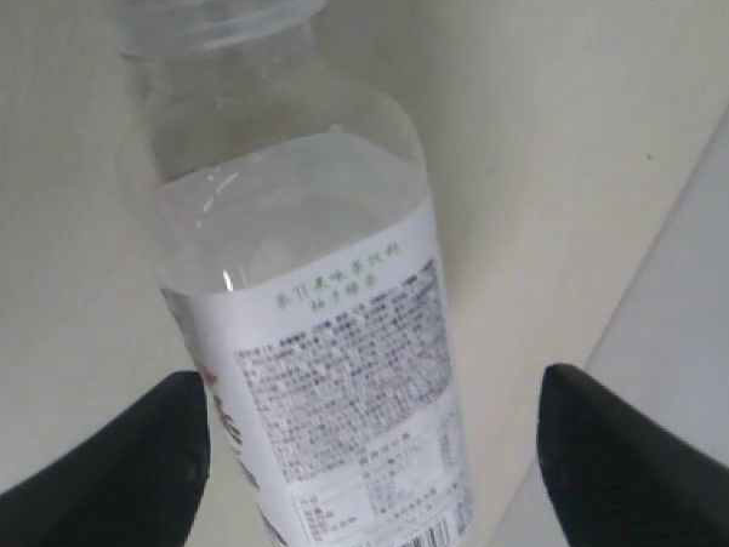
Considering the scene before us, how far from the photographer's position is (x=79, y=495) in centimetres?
7.6

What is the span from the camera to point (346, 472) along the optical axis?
138 mm

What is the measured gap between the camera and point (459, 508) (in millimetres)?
168

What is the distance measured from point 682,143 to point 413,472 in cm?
18.3

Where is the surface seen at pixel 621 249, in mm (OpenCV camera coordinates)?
(112, -11, 262)

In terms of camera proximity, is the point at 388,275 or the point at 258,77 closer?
the point at 388,275

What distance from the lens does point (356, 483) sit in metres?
0.141

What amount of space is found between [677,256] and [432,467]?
15.0 centimetres

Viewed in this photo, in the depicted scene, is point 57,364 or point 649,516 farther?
point 57,364

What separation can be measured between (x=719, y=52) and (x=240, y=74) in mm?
192

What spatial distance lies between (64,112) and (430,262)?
0.097 metres

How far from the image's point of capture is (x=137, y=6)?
5.36 inches

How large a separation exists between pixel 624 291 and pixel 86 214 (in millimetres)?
217

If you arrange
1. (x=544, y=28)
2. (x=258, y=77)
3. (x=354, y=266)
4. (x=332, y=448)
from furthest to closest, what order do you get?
(x=544, y=28) > (x=258, y=77) > (x=332, y=448) > (x=354, y=266)

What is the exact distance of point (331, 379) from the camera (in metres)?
0.123

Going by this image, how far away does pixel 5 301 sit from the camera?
160 millimetres

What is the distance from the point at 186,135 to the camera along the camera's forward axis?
16.0 cm

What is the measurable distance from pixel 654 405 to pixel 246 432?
178mm

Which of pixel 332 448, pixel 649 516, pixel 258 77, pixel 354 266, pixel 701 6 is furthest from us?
pixel 701 6

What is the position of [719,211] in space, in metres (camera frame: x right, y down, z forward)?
(0.135, -0.024, 0.228)

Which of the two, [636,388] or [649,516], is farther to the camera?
[636,388]

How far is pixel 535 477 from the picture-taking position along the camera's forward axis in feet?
0.930

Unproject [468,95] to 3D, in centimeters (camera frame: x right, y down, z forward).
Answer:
(3.5, -6.0, 19.7)
